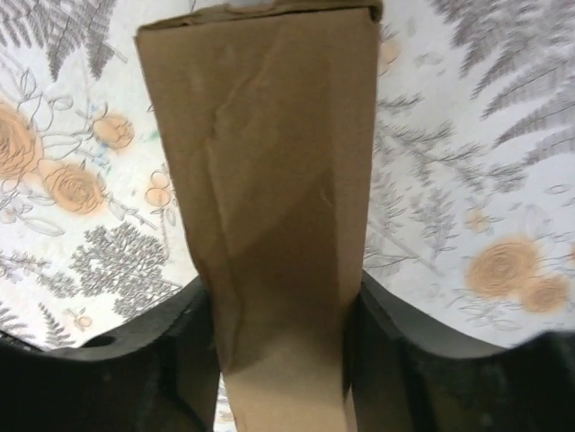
Point (308, 362) is less than 0.05m from camera, true?
no
Where along the depth axis is the paper box seen at (271, 180), counting from the camera? Answer in a sentence.
I'd say 0.092m.
From where this photo was taken, how far away is point (289, 150)? Tell me briefly.
Somewhere near 0.089m.
What's the z-distance of point (572, 113) from the camera? Tell me briefly.
Looks like 0.199m.
How far would I have to move to get from the paper box seen at (271, 180) to point (308, 362) in a straight line? Tell me briefly.
roughly 0.060m
How far away does point (216, 280) sit from the point where this was shot? Tell me briefly.
Somewhere near 0.108m.
